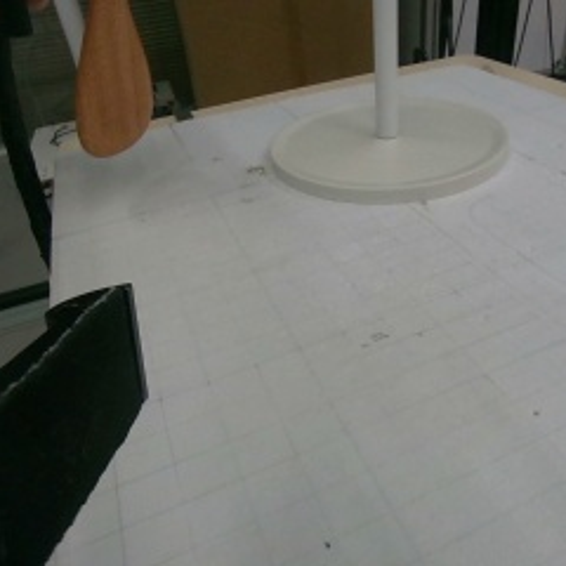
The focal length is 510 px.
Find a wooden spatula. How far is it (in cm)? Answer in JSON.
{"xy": [112, 74], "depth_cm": 35.5}
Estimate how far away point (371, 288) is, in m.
0.298
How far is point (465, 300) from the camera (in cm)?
28.2
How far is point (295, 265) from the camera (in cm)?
32.5
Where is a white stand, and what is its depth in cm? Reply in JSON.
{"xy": [390, 154], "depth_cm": 42.6}
